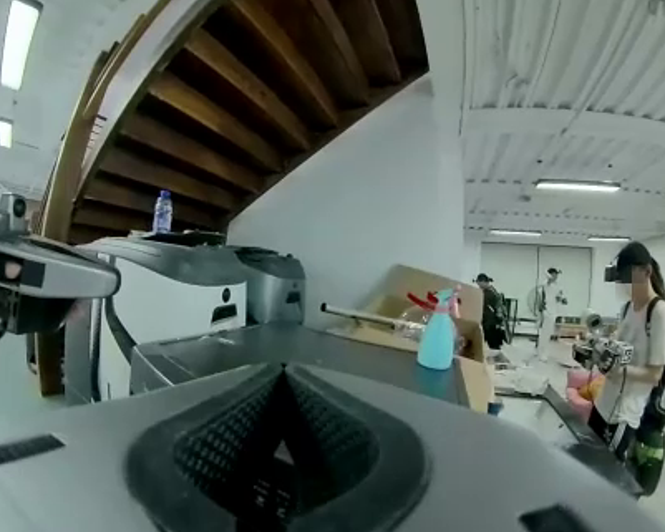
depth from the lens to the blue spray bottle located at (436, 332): 589 mm
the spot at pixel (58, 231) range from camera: 965 mm
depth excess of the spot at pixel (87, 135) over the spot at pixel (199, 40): 222 mm
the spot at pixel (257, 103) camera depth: 1203 mm
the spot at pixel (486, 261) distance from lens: 5979 mm
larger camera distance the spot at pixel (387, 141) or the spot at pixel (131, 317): the spot at pixel (387, 141)
